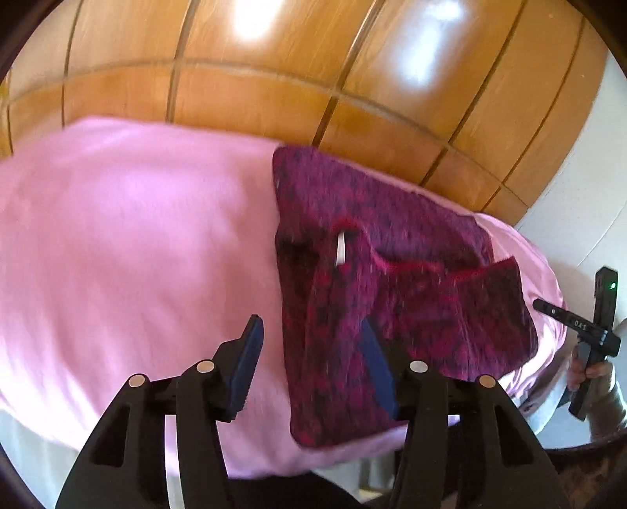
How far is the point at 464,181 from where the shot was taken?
0.65 metres

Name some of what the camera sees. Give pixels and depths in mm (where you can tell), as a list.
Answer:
- dark red patterned garment (392, 290)
- pink bedcover (129, 243): 188 mm

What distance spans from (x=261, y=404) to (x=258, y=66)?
531 mm

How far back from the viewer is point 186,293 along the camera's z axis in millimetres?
184

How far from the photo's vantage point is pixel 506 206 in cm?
76.7

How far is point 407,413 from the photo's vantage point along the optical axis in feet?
0.21

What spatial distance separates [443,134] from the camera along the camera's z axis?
1.686ft

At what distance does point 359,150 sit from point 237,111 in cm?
30.1

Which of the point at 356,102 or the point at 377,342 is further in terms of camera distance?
the point at 356,102

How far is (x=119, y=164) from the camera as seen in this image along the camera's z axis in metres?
0.25

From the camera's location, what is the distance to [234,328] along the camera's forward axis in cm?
18.1

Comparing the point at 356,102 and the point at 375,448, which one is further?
the point at 356,102

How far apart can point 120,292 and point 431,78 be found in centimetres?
67.1

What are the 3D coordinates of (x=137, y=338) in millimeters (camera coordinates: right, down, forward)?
(-137, 59, 145)

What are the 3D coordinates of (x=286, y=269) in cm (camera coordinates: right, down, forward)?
(-2.5, 0.7, 22.4)

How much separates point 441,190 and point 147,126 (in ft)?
2.67

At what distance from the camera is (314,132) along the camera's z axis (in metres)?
0.49
